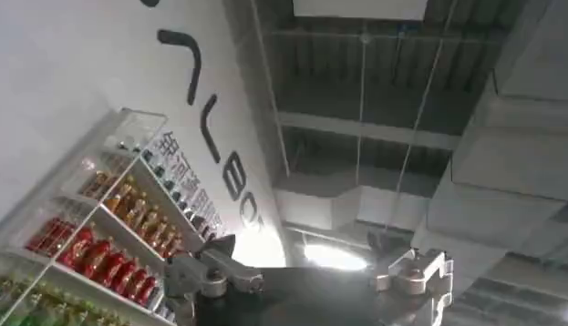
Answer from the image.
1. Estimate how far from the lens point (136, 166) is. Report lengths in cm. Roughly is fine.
Roughly 165 centimetres
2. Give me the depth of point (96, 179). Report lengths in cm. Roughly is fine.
Roughly 162 centimetres
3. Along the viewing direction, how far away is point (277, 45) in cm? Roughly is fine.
Roughly 352 centimetres
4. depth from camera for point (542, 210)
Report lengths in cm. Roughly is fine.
Roughly 258 centimetres
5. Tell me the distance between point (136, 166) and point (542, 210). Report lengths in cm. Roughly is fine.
Roughly 329 centimetres
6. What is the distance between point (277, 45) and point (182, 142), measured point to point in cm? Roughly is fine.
Roughly 179 centimetres
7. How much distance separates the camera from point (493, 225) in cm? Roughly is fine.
Roughly 300 centimetres
